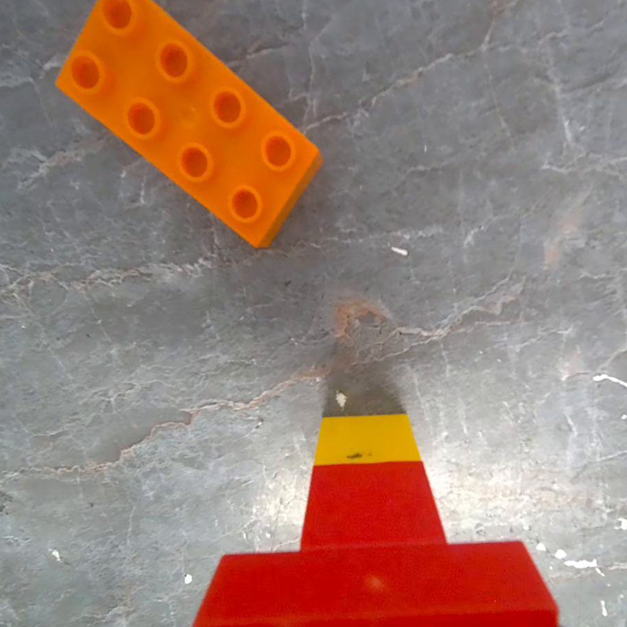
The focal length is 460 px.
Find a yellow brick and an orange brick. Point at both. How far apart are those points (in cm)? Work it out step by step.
Yellow brick: at (367, 441), depth ≈ 15.0 cm
Orange brick: at (187, 106), depth ≈ 12.4 cm
Offset across the image ≈ 9.9 cm
Depth offset = 15.0 − 12.4 = 2.6 cm
Straight-line distance = √(offset across the image² + depth offset²) = √(9.9² + 2.6²) = 10.2 cm
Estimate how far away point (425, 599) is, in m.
0.084
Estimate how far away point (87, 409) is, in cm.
16.3
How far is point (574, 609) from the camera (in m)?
0.197
